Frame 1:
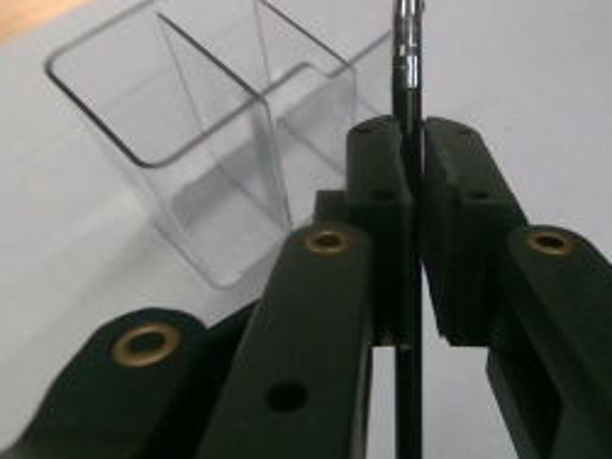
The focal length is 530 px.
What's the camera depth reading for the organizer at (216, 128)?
16.2 centimetres
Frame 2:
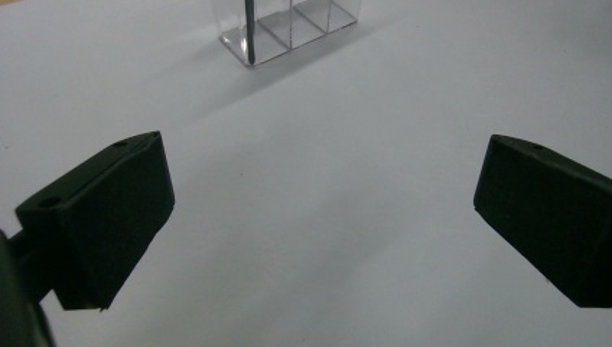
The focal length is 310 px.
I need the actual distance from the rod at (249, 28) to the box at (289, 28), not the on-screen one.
3.9 centimetres
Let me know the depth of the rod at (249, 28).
23.3 centimetres
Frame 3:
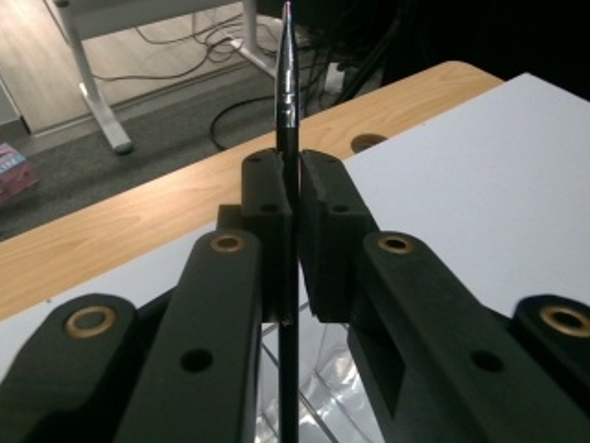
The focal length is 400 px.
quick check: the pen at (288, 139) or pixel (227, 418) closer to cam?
pixel (227, 418)
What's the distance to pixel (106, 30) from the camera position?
123.0 centimetres
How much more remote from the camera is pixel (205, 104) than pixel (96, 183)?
34.7 centimetres
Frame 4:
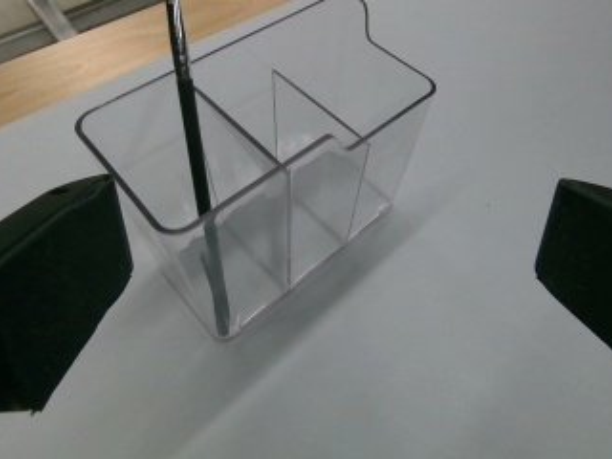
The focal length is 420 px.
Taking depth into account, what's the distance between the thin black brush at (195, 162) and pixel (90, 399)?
11.8 centimetres
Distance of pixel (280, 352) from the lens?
19.8 centimetres
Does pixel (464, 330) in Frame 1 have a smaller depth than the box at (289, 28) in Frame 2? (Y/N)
Y
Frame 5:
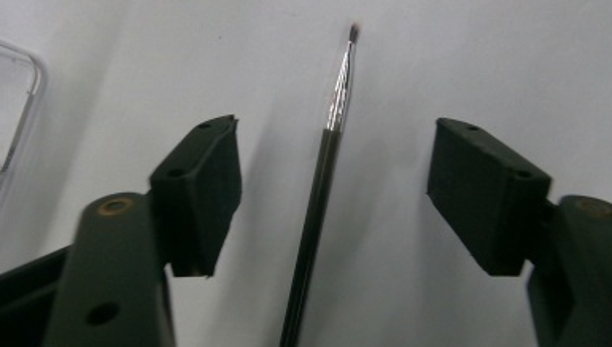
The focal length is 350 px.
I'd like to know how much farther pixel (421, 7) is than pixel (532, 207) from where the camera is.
4.3 centimetres
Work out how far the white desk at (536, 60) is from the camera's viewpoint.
11.4 centimetres
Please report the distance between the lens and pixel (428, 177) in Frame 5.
11.9 centimetres
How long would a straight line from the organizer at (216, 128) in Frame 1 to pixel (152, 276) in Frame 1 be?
11.4 centimetres
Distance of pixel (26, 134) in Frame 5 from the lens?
12.9 centimetres
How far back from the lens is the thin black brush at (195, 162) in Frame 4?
15.8 centimetres
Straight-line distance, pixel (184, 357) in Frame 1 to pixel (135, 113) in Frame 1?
17.8 centimetres
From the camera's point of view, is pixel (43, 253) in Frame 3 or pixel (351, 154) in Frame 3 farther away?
pixel (351, 154) in Frame 3
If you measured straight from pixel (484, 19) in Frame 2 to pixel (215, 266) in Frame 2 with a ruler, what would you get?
34.4 centimetres
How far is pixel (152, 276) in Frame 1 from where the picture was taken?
25.4 centimetres
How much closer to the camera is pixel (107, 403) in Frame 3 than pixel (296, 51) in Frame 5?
6.9 centimetres
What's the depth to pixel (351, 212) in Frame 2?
19.6 centimetres
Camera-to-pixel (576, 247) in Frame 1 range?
7.5 centimetres
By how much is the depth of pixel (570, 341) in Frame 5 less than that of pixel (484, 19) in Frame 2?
25.8 centimetres
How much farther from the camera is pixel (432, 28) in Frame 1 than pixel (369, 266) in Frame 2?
14.0 centimetres
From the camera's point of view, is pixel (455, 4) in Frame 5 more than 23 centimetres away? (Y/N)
N
